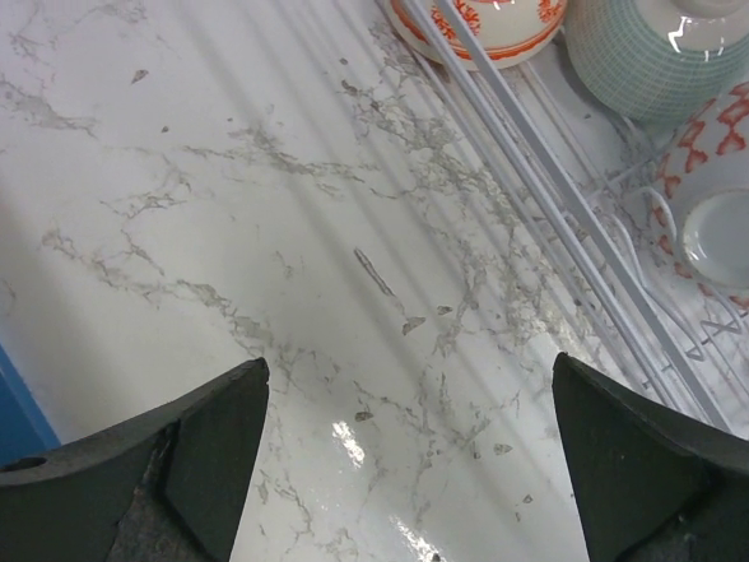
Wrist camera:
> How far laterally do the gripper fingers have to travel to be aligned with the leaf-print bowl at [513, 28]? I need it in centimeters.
5.6 centimeters right or so.
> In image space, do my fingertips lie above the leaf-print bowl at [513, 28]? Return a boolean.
False.
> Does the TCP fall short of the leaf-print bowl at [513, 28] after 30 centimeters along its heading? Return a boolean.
False
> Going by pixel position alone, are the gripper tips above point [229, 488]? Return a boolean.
True.
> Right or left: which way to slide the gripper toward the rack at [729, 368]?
My answer: right.
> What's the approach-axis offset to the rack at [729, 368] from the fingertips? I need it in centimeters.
I'd say 8.7 centimeters.
